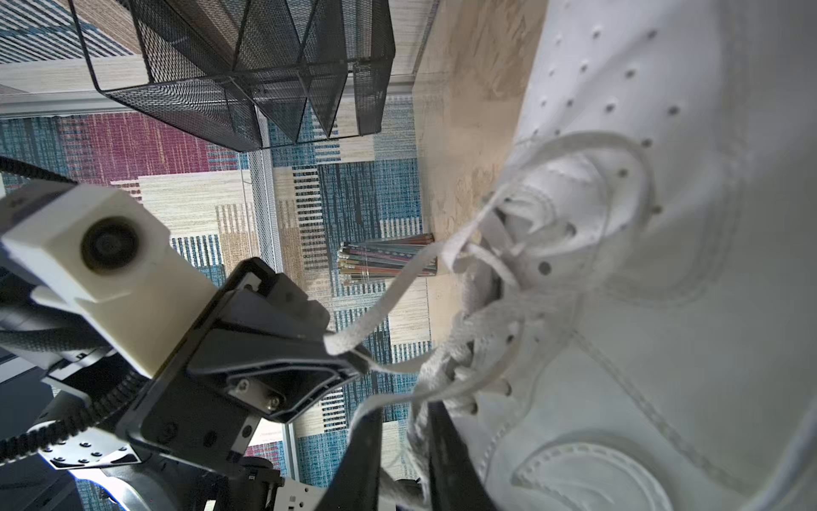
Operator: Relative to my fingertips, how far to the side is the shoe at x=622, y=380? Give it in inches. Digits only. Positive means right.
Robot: +2.4
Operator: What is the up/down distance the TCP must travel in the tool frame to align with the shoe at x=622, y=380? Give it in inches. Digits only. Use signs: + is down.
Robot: -0.9
